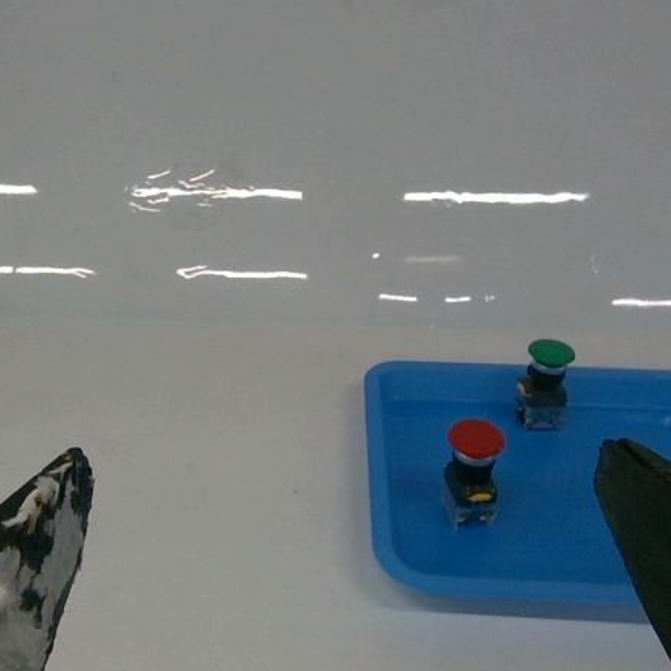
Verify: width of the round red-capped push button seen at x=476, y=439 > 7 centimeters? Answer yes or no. no
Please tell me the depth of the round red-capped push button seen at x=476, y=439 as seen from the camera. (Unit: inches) 16.7 inches
